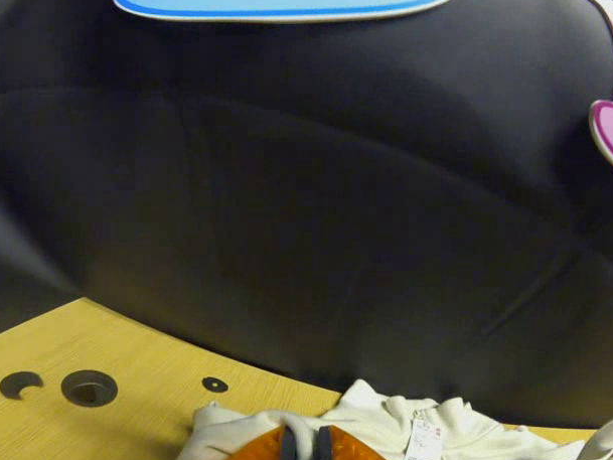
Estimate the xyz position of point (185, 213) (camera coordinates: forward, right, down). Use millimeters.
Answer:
(244, -95, -17)

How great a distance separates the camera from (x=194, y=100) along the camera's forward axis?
0.20 meters

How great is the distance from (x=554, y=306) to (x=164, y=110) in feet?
1.15

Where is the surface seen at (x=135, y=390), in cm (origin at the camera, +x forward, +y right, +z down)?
(22.5, -15.7, 15.5)

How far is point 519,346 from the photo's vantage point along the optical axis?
0.746ft

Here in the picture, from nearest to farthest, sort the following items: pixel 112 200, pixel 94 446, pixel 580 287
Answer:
pixel 94 446, pixel 580 287, pixel 112 200

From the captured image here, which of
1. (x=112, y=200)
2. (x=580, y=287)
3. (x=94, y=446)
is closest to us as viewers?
(x=94, y=446)

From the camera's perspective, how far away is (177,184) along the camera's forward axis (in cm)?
23.3

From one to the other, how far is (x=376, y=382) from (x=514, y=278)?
0.18 m

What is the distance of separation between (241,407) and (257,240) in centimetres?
17.3

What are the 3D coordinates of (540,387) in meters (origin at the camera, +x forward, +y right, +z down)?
(0.239, 0.255, 0.176)

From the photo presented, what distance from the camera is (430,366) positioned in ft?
0.85

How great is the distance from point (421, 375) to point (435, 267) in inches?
5.47

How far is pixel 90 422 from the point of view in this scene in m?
0.17

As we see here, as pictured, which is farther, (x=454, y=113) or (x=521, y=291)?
(x=521, y=291)

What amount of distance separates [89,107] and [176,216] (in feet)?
0.47

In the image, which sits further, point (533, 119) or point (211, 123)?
point (211, 123)

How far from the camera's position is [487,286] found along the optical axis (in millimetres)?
214

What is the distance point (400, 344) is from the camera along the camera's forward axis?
0.841 feet

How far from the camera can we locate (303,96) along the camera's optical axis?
185 millimetres

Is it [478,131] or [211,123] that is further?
[211,123]

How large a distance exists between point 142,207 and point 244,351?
189 mm

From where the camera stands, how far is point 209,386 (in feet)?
0.86
